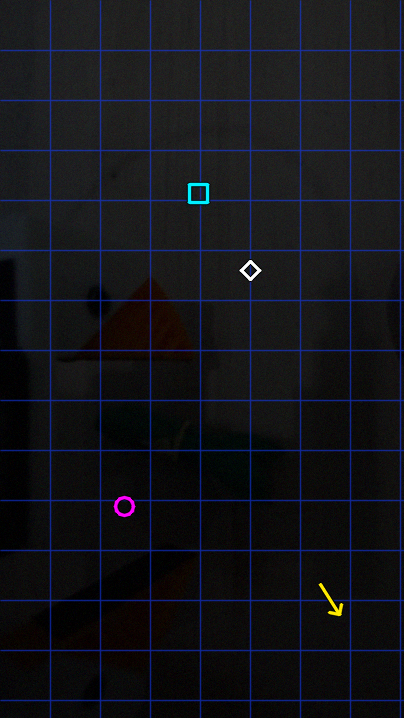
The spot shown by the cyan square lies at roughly 25.3 centimeters from the camera.
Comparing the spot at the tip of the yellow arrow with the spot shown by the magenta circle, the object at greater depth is the spot shown by the magenta circle.
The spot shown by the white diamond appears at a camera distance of 24.0 centimeters.
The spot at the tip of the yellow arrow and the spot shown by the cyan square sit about 24.8 centimeters from each other.
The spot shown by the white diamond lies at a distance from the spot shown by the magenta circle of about 15.8 centimeters.
